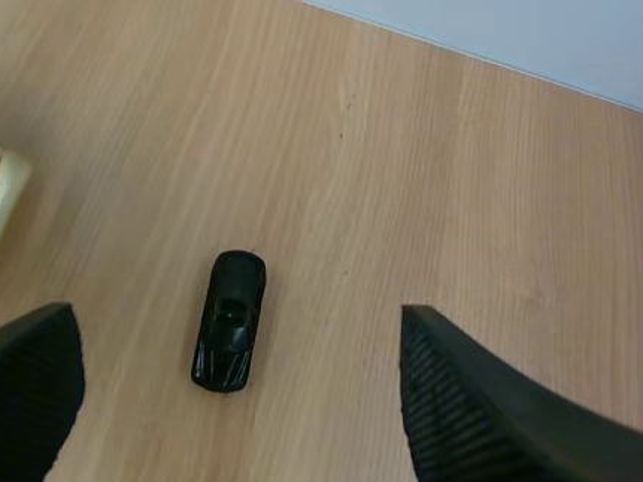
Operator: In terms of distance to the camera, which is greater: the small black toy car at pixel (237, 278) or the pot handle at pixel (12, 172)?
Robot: The small black toy car.
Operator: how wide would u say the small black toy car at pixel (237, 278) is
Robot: Approximately 1.1 inches.
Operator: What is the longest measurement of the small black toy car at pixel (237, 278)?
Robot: Approximately 2.7 inches.
